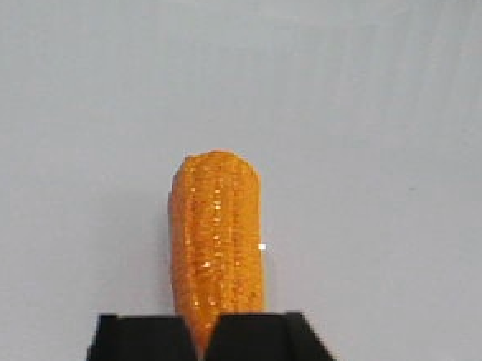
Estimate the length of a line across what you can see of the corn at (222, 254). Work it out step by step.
Real size ≈ 4.1 cm
Edges: (171, 257), (263, 252)
Size in pixels = √((263 − 171)² + (257 − 252)²) = 92 px
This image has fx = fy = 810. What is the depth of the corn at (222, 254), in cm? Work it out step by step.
Distance from the camera = focal length × real size ÷ size in pixels = 810 × 4.1 ÷ 92 = 36.1 cm
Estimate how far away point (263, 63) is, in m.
0.644
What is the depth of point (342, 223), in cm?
45.2
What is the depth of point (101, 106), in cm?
55.1
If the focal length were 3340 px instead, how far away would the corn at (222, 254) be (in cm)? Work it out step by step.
Distance from the camera = focal length × real size ÷ size in pixels = 3340 × 4.1 ÷ 92 = 148.8 cm
